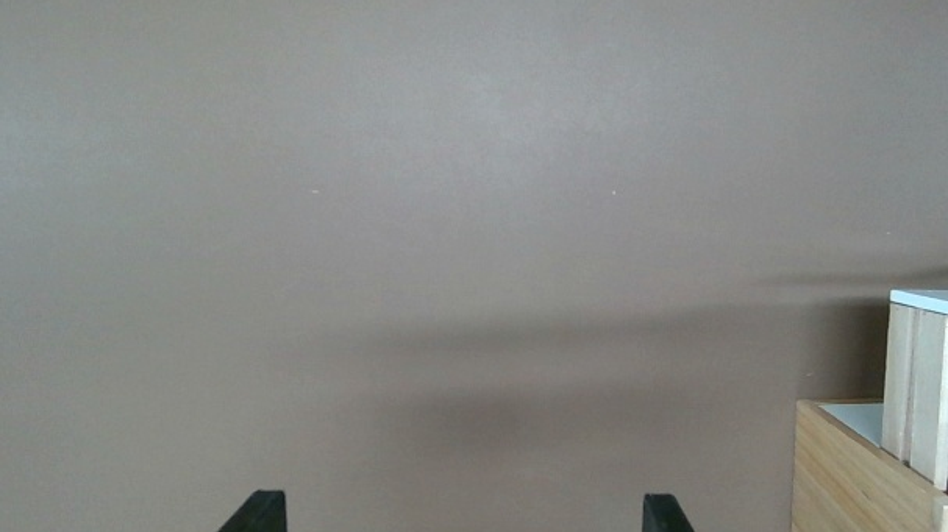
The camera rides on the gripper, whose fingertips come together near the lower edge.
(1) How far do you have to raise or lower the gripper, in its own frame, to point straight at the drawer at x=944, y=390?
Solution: The TCP, moving up or down in the gripper frame to center on the drawer at x=944, y=390, needs to go 3.6 centimeters down.
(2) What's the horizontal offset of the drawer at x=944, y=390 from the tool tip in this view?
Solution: Estimate: 31.0 centimeters right.
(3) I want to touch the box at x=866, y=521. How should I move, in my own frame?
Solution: It needs 28.9 centimeters right, 15.2 centimeters down and 28.8 centimeters forward.
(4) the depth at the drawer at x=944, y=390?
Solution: Estimated at 41.0 centimeters.
